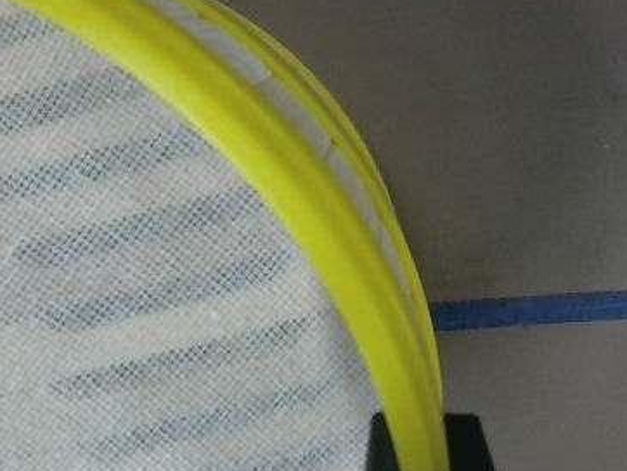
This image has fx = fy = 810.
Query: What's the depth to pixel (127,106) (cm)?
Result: About 14.4 cm
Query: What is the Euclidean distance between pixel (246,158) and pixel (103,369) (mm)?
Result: About 68 mm
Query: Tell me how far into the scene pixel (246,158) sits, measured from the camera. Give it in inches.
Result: About 4.5 in
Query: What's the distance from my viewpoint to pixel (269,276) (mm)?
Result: About 152 mm
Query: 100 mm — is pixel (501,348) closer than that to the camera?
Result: No
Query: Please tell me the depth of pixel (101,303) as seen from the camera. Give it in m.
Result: About 0.159 m
